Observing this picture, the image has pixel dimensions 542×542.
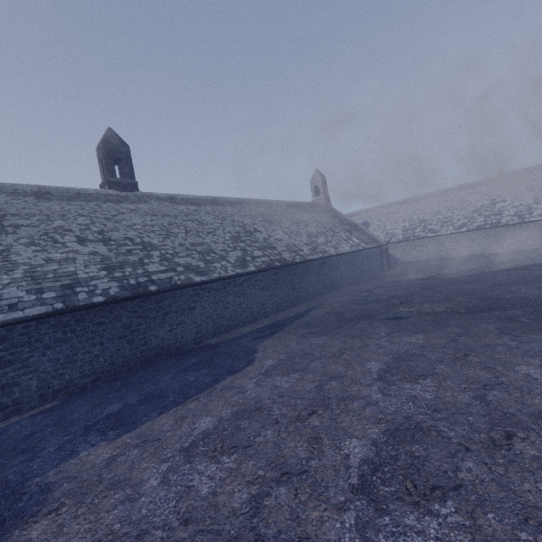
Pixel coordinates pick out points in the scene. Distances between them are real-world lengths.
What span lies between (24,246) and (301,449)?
1233 centimetres

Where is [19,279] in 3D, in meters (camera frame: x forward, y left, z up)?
(9.31, 8.66, -0.28)

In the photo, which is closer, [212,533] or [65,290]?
[212,533]

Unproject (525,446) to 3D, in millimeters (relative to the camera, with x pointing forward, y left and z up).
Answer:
(4121, -3870, -2672)

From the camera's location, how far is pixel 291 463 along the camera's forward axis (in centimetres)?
455

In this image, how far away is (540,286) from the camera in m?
13.0

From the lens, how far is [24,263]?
32.4ft

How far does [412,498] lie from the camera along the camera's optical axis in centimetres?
361

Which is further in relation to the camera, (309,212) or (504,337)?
(309,212)

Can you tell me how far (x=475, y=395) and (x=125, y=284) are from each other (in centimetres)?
1158

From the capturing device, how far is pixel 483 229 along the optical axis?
30.6 meters

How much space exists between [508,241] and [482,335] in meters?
29.0

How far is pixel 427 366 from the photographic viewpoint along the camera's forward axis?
7090 mm

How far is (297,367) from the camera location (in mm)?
8367

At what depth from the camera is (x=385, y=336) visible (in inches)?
383

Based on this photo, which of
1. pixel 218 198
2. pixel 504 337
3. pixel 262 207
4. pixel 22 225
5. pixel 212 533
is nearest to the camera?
pixel 212 533

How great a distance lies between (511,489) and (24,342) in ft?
38.9

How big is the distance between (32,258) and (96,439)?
304 inches

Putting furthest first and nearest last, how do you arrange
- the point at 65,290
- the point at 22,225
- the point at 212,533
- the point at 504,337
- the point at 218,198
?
the point at 218,198 > the point at 22,225 > the point at 65,290 > the point at 504,337 > the point at 212,533

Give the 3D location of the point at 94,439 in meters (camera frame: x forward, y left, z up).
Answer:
(6.21, 4.05, -3.87)

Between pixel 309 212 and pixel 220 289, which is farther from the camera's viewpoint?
pixel 309 212

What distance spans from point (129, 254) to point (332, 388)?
416 inches

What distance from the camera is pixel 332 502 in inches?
147
